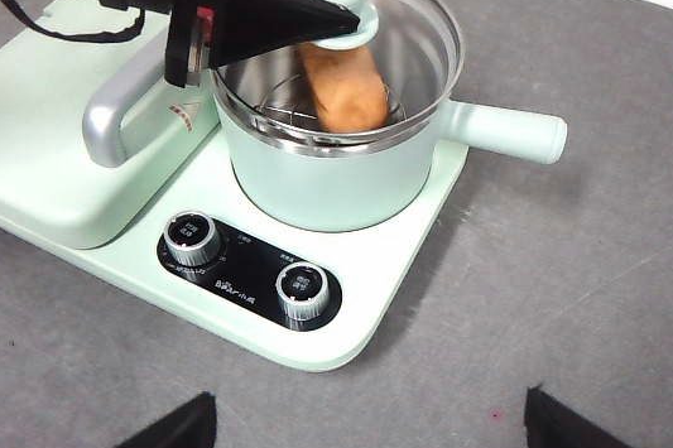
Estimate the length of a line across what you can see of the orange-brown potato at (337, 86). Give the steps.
Physical size: about 4.5 cm
Edge pixels: (313, 93), (379, 74)
Apparent size = sqrt((379 - 313)^2 + (93 - 74)^2) = 69 px
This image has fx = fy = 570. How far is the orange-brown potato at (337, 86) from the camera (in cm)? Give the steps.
Depth = focal length * physical size / apparent size = 570 * 4.5 / 69 = 37.2 cm
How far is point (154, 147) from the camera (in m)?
0.394
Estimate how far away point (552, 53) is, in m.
0.595
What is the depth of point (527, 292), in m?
0.449
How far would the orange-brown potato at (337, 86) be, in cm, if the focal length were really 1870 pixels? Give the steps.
Depth = focal length * physical size / apparent size = 1870 * 4.5 / 69 = 122.0 cm
